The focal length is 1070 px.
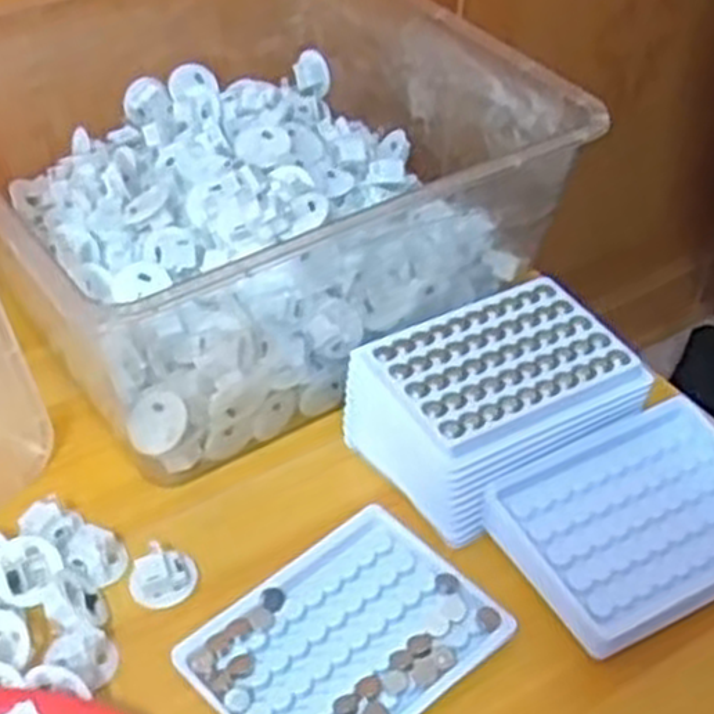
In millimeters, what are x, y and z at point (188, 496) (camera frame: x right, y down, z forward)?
(-89, 74, 559)

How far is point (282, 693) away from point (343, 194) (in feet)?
0.991

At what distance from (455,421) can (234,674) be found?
158 millimetres

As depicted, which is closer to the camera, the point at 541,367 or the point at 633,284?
the point at 541,367

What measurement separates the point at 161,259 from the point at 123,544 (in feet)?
0.523

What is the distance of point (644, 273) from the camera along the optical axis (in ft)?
3.918

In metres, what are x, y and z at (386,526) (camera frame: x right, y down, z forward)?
(0.015, 0.085, 0.531)

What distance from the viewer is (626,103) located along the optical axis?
1.026 meters

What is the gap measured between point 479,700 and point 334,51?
1.499ft

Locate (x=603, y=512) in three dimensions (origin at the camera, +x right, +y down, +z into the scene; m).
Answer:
(0.121, 0.076, 0.521)

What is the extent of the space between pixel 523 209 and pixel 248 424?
197 mm

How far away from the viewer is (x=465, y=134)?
25.76 inches

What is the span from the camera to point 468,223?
62.2 centimetres

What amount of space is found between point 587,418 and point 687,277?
0.746 m

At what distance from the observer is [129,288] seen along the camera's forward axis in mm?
585

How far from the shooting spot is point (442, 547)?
0.533m

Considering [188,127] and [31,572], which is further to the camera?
[188,127]

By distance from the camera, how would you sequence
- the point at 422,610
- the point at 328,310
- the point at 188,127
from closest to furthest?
the point at 422,610
the point at 328,310
the point at 188,127

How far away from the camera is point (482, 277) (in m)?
0.622

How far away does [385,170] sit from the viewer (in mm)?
650

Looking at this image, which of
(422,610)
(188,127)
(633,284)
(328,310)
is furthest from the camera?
(633,284)

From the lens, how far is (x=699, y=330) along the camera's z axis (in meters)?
1.269

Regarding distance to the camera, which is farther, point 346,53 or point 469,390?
point 346,53
